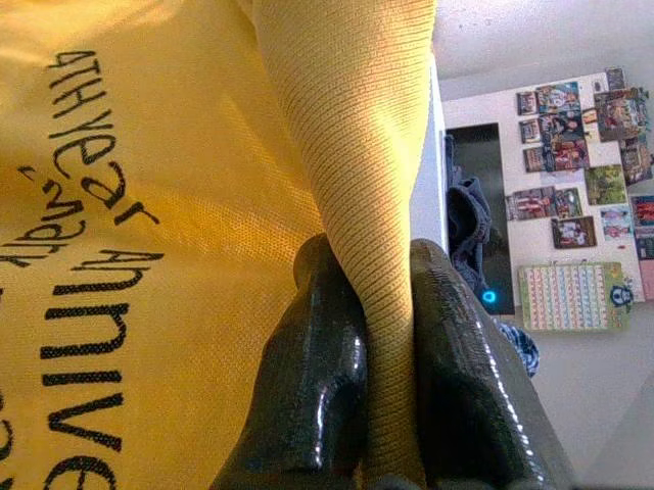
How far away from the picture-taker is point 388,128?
0.077m

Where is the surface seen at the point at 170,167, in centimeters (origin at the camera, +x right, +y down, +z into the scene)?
(-4.8, -2.3, 12.9)

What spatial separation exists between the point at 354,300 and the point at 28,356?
3.37 inches

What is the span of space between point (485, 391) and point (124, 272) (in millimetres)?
96

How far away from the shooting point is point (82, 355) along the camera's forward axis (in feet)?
0.330

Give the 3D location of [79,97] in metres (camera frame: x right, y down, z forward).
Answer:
(-0.088, -0.052, 0.147)

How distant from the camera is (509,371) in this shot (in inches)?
2.31

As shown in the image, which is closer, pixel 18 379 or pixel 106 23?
pixel 18 379

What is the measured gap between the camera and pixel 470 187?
2.134 feet

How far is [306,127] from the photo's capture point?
7.7 centimetres

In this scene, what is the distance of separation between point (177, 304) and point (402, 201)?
2.57 inches

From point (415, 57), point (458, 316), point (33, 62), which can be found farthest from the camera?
point (33, 62)

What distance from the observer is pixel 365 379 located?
62 millimetres

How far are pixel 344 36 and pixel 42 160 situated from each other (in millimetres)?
113

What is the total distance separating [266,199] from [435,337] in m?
0.067

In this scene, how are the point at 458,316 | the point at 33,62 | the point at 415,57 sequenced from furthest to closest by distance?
the point at 33,62, the point at 415,57, the point at 458,316

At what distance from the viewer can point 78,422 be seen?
9.5 centimetres

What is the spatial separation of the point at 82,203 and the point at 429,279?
11.4 centimetres

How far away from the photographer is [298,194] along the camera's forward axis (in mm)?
108

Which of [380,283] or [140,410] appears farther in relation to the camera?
[140,410]

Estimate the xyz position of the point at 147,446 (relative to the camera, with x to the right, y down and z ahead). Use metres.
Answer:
(-0.040, 0.046, 0.093)

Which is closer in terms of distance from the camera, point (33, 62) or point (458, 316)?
point (458, 316)

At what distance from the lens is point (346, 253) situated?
70 millimetres
